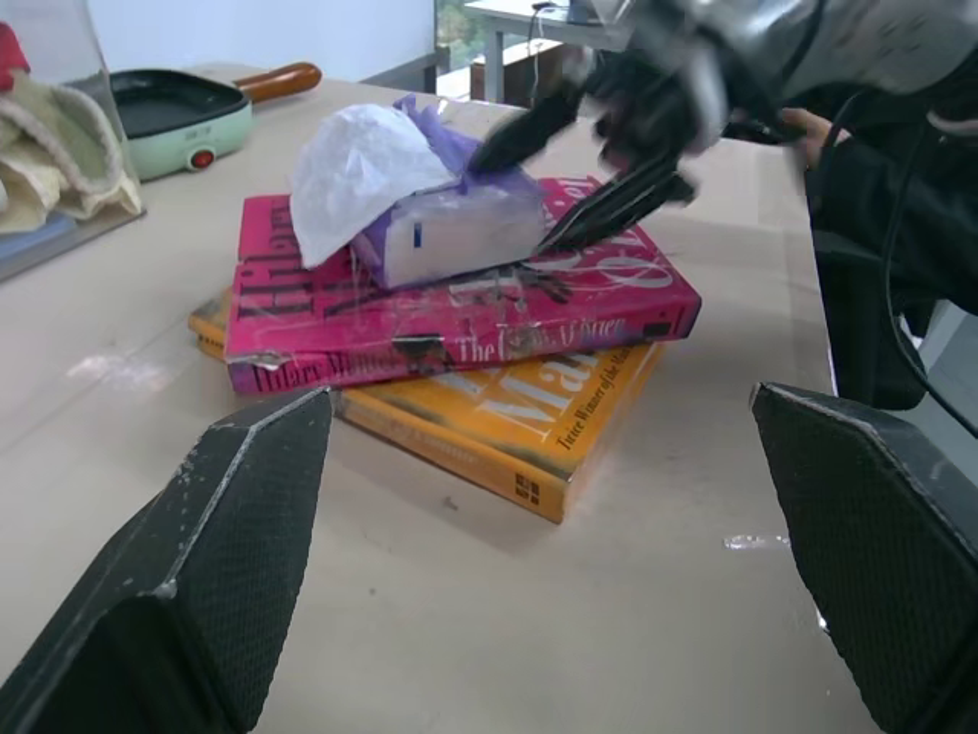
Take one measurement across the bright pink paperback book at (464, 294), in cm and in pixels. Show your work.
Actual size ≈ 23.0 cm
Edge pixels: (233, 294), (697, 294)
Size in the image = 697 - 233 = 464 px
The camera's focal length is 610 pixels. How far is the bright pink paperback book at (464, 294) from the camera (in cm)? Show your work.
Depth = focal length · actual size / size in the image = 610 · 23.0 / 464 = 30.2 cm
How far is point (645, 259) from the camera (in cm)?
33.1
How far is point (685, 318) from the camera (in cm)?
31.2
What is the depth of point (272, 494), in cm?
7.6
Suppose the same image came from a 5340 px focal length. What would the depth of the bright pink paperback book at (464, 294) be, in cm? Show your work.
Depth = focal length · actual size / size in the image = 5340 · 23.0 / 464 = 264.7 cm
